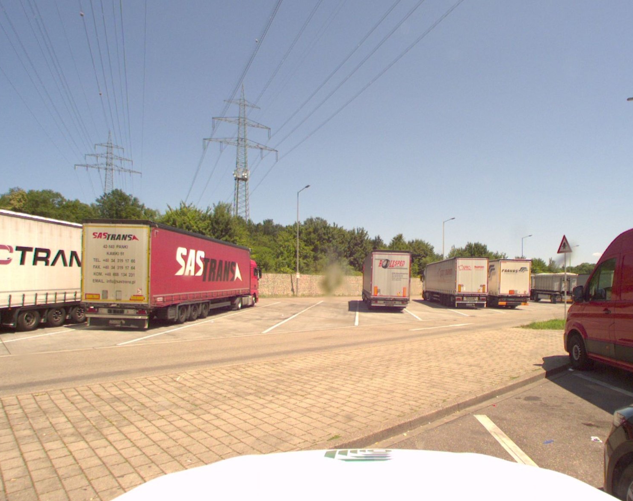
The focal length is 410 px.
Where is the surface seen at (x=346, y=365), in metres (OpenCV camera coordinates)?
(0.58, 2.12, 7.52)

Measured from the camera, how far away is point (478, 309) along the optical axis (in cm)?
3062

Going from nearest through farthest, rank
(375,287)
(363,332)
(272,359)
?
1. (272,359)
2. (363,332)
3. (375,287)

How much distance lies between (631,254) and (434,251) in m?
69.1

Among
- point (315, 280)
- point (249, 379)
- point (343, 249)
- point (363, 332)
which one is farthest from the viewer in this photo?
point (343, 249)

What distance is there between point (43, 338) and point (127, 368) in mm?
7346

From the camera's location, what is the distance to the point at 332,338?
1333 cm

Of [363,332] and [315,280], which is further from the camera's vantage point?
[315,280]

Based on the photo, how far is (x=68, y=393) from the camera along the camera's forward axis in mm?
5754

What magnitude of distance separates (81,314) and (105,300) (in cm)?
349

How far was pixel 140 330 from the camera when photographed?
1612 centimetres

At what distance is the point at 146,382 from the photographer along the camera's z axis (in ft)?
21.0

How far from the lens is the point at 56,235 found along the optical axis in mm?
16842

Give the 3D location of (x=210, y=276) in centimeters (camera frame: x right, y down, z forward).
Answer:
(-524, 138, 2144)

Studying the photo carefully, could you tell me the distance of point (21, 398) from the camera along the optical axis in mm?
5521

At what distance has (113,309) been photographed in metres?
15.9

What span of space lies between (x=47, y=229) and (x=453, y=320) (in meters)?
18.4

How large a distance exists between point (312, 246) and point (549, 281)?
1162 inches

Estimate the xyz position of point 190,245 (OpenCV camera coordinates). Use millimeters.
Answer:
(-5538, -176, 19228)

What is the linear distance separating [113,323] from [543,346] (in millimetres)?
14474

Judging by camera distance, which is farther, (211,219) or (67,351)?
(211,219)

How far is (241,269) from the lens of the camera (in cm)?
2693

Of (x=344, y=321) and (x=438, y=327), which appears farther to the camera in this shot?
(x=344, y=321)
